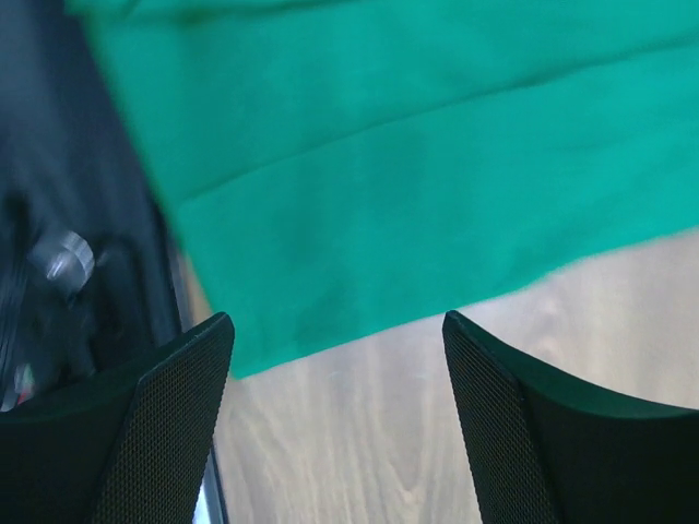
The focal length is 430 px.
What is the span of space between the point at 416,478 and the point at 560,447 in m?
0.221

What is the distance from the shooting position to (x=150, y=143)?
0.657ft

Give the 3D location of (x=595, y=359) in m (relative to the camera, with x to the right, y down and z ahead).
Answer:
(0.133, 0.052, 0.232)

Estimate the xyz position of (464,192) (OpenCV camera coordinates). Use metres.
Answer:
(0.053, -0.034, 0.201)

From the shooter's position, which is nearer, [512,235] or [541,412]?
[541,412]

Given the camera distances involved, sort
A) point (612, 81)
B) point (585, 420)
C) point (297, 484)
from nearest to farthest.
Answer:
point (585, 420)
point (612, 81)
point (297, 484)

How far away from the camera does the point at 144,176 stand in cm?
20.8

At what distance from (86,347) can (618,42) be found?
0.982 feet

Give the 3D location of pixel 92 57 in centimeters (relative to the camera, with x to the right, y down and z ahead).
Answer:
(-11.8, -9.4, 19.2)

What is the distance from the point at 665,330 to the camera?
8.90 inches

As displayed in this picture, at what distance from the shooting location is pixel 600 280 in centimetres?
21.8

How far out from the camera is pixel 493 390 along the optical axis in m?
0.097

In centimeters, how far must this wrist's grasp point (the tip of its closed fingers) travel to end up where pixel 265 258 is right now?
7.9

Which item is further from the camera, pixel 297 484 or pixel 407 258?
pixel 297 484

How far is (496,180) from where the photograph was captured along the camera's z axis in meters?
0.199

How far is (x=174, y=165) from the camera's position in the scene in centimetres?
20.3

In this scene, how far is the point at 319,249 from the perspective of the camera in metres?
0.213

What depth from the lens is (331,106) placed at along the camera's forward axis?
0.194 metres

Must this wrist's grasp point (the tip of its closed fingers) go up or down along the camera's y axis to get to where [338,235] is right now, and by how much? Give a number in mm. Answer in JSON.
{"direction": "up", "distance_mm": 34}

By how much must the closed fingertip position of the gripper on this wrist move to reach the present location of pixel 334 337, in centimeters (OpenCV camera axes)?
(-0.3, 1.9, 7.8)

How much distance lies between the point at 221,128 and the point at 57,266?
0.113 metres

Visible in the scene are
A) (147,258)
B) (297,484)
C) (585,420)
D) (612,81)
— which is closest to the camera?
(585,420)

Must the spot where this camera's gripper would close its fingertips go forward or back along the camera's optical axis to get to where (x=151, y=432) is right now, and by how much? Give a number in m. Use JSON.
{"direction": "back", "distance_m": 0.059}

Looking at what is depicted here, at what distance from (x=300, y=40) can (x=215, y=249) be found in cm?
10.5

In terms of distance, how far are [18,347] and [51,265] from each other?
2.11 inches

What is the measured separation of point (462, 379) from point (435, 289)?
0.312ft

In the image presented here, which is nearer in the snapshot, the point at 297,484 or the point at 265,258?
the point at 265,258
